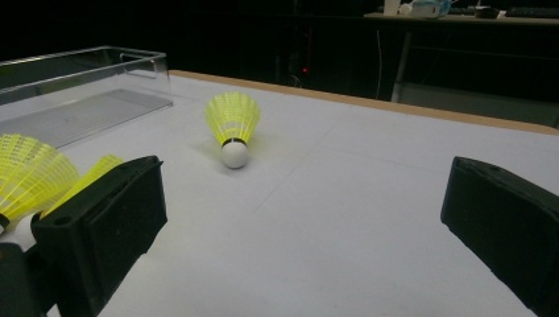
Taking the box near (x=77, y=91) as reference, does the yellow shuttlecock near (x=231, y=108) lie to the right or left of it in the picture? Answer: Right.
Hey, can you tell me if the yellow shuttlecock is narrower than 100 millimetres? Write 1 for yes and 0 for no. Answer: 1
